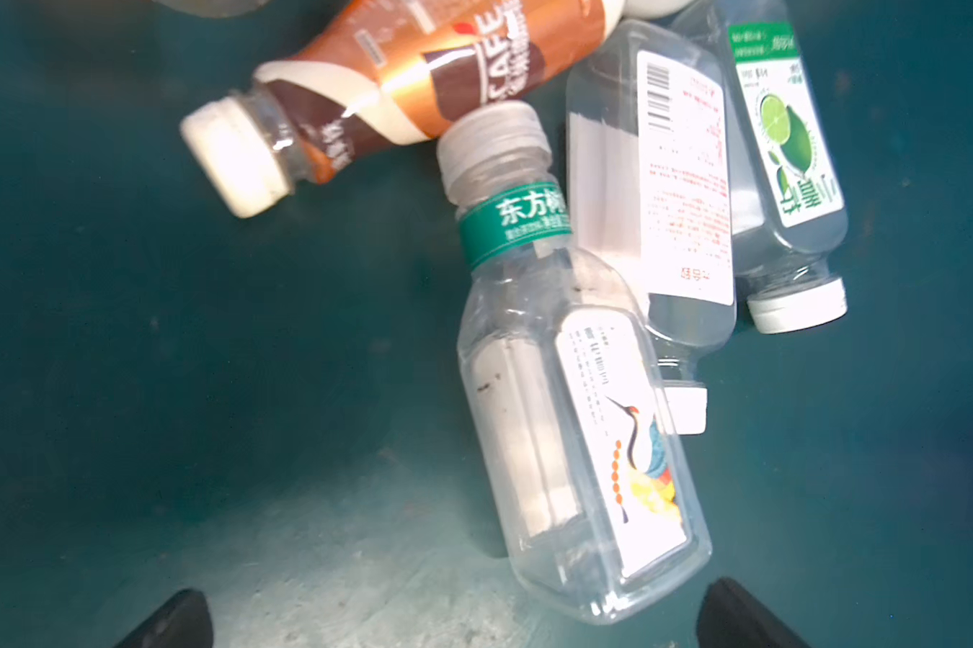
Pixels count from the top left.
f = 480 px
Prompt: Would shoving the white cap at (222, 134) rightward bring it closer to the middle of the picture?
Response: Yes.

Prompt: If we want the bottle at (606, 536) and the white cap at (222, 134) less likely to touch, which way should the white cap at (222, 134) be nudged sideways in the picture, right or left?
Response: Left.

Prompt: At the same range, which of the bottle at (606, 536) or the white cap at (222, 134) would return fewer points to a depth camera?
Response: The white cap.

